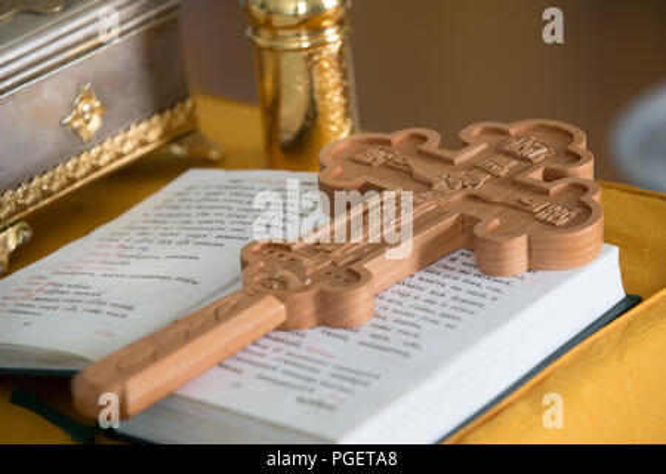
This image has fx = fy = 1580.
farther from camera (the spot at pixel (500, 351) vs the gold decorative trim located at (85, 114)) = the gold decorative trim located at (85, 114)
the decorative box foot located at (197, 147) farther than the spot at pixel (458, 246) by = 205mm
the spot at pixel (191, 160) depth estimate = 918mm
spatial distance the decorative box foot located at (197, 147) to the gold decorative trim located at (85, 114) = 94mm
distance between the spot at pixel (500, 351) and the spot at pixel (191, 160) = 321mm
